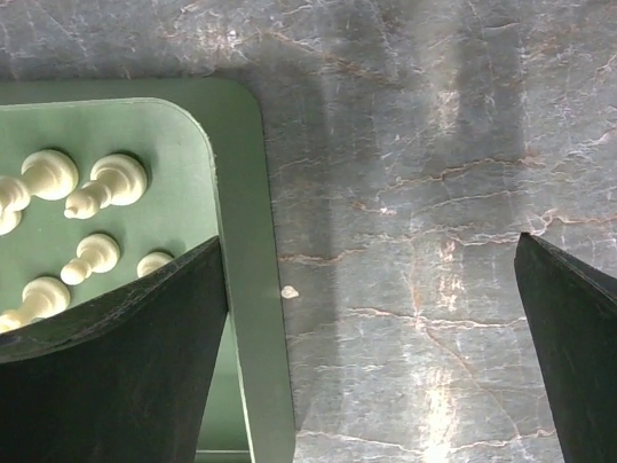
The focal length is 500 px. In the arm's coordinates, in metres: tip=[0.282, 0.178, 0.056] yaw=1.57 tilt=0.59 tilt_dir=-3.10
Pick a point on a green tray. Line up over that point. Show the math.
Green tray: at (31, 125)
Where the gripper would land: (379, 200)
Error right in the picture: about -0.132 m
Error up in the picture: about 0.031 m
Picture right, in the arm's axes = (cos(yaw), sin(yaw)) = (cos(1.57), sin(1.57)) = (0.001, 1.000)
Picture up, in the arm's axes = (-sin(yaw), cos(yaw)) = (-1.000, 0.001)
Move = error right * picture right + error up * picture up = -0.132 * (0.001, 1.000) + 0.031 * (-1.000, 0.001) = (-0.031, -0.132) m
Goal = tip + move = (0.282, 0.178) + (-0.031, -0.132) = (0.251, 0.046) m
Length of the move = sqrt((-0.031)^2 + (-0.132)^2) = 0.136 m
Lined up already (within 0.02 m)? 0.136 >= 0.02, so no
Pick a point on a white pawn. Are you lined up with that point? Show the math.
White pawn: at (48, 180)
Where the gripper would land: (379, 200)
Error right in the picture: about -0.125 m
Error up in the picture: about 0.011 m
Picture right, in the arm's axes = (cos(yaw), sin(yaw)) = (cos(1.57), sin(1.57)) = (0.001, 1.000)
Picture up, in the arm's axes = (-sin(yaw), cos(yaw)) = (-1.000, 0.001)
Move = error right * picture right + error up * picture up = -0.125 * (0.001, 1.000) + 0.011 * (-1.000, 0.001) = (-0.011, -0.125) m
Goal = tip + move = (0.282, 0.178) + (-0.011, -0.125) = (0.271, 0.053) m
Length of the move = sqrt((-0.011)^2 + (-0.125)^2) = 0.125 m
Lined up (within 0.02 m)? 0.125 >= 0.02, so no
